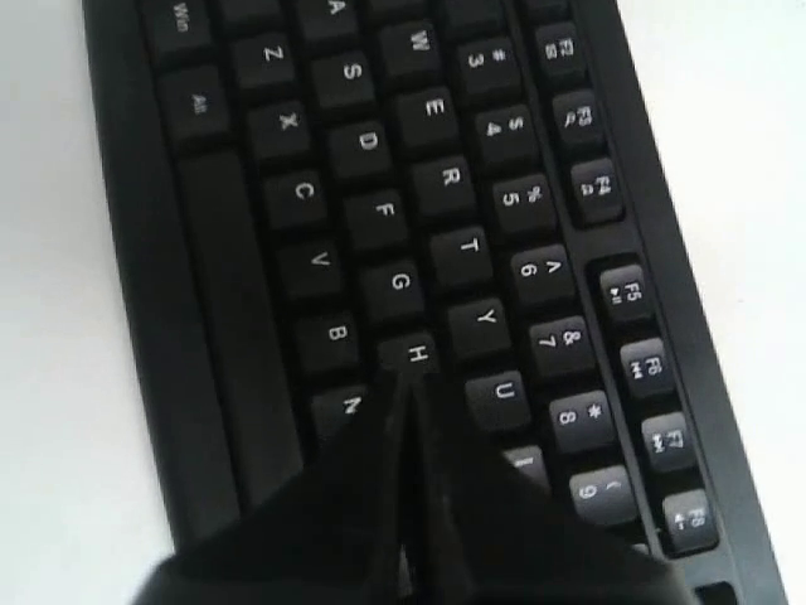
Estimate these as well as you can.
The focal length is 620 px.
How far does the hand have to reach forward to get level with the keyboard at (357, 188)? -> Something like 58mm.
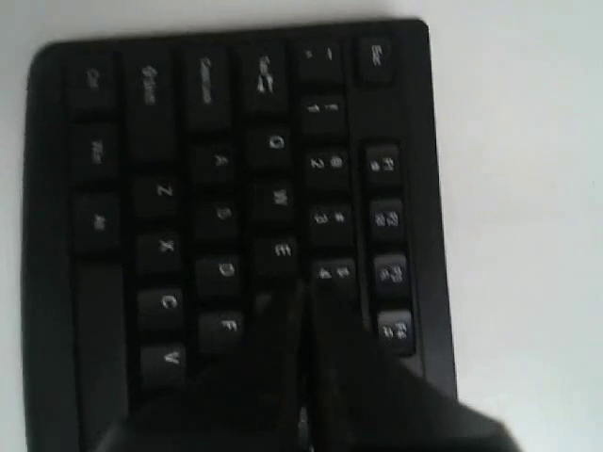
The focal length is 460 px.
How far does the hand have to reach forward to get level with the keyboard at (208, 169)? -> Something like 47mm.
